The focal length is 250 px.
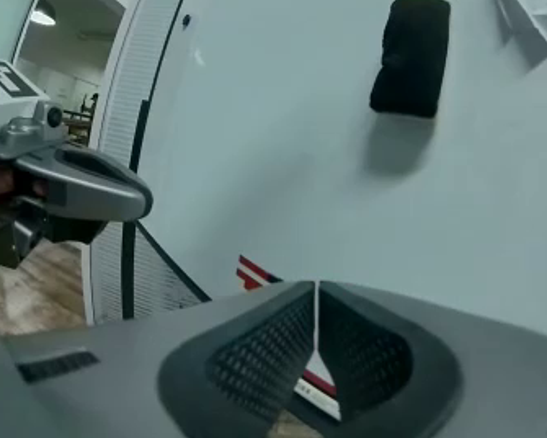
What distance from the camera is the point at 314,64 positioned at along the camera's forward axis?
0.245 m

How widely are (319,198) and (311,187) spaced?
16mm

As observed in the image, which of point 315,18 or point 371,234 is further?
point 315,18

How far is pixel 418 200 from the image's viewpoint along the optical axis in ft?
0.580

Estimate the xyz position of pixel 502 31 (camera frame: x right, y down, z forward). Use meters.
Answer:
(0.184, -0.143, 0.109)

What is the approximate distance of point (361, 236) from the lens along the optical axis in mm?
213

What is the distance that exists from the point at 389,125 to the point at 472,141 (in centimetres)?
7.3

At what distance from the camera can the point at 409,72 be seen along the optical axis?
0.145 m

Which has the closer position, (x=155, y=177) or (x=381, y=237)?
(x=381, y=237)

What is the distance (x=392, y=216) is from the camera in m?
0.193

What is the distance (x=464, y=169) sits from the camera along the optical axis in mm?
150

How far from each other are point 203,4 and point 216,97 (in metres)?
0.370

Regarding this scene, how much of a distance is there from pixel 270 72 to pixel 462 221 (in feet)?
0.953

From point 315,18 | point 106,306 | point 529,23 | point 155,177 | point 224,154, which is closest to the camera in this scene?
point 529,23

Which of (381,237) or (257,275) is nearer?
(381,237)

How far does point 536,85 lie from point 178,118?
577 mm

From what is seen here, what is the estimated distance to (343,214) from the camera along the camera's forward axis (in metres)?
0.226

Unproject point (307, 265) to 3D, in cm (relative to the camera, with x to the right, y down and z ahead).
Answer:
(3.4, 4.8, 25.6)

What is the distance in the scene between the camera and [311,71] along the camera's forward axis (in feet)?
0.813

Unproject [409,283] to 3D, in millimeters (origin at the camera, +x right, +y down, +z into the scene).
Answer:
(107, 57, 185)

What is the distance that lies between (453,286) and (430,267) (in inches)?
0.92

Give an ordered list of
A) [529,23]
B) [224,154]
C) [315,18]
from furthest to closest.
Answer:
[224,154] > [315,18] > [529,23]

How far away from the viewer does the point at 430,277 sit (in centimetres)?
17.3
